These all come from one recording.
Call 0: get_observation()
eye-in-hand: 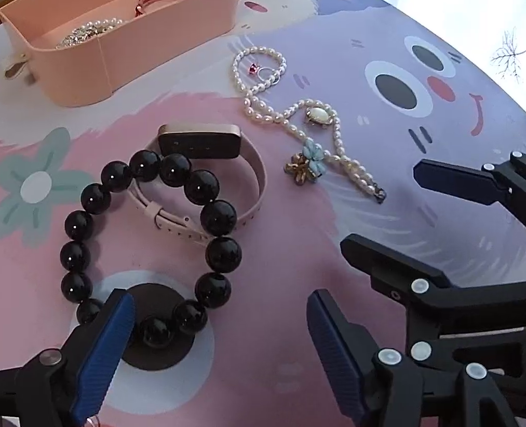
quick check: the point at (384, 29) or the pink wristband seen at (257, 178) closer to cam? It looks like the pink wristband seen at (257, 178) is nearer.
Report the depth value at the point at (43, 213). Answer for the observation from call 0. Roughly 0.145 m from the viewpoint.
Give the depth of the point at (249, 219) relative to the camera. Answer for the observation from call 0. Close to 0.162 m.
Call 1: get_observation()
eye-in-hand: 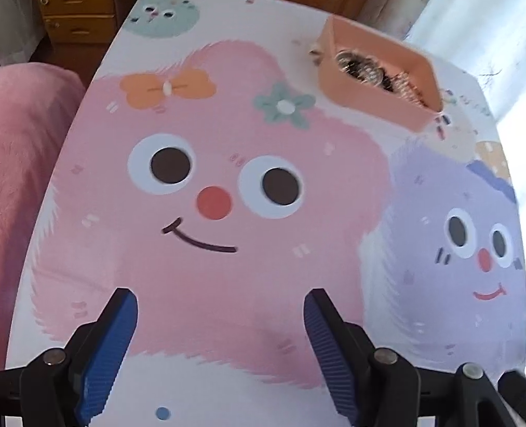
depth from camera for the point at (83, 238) 0.263 m, roughly.
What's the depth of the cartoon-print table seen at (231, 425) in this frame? Depth: 0.238 m.
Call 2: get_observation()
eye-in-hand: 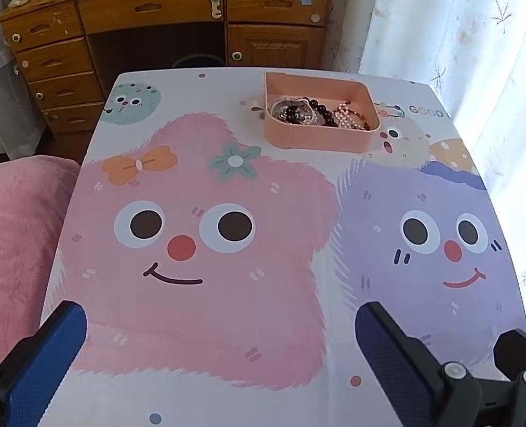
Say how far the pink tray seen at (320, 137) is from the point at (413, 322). Around 0.282 m.
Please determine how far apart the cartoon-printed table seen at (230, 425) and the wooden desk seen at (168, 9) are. 1.078 m or so.
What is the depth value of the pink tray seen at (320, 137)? That's 0.451 m.
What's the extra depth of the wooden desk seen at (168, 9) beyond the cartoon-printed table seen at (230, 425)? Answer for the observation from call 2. The wooden desk seen at (168, 9) sits 0.570 m further back.
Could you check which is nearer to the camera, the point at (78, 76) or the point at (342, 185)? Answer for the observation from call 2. The closer one is the point at (342, 185).
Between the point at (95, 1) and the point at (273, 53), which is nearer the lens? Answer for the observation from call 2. The point at (95, 1) is closer to the camera.
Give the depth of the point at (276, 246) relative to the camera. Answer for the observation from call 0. Roughly 0.162 m.
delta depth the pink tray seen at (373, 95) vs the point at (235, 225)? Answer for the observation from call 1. The pink tray seen at (373, 95) is farther by 0.059 m.
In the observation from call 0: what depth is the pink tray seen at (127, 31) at The depth is 0.158 m.
